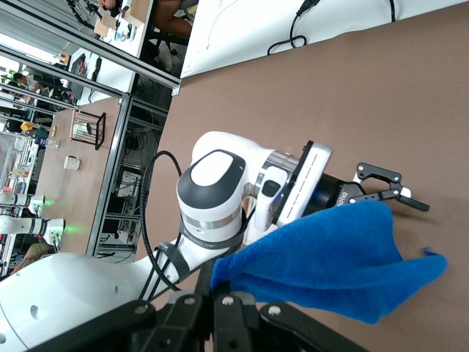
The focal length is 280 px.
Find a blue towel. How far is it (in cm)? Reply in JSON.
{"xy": [334, 260], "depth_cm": 18.3}
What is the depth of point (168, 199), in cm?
105.8
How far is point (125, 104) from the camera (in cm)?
166.2
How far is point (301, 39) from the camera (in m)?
0.73
